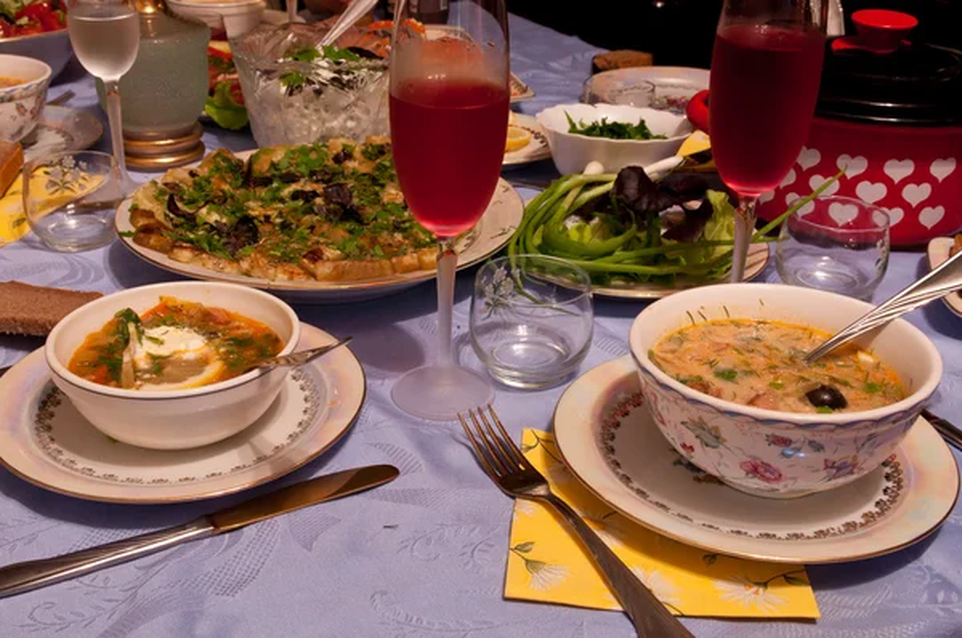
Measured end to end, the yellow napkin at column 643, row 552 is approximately 156 millimeters.
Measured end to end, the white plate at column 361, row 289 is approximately 254 millimeters.
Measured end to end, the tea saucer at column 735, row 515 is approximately 198 millimeters.
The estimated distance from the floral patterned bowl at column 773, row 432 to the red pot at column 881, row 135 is 355 millimeters.
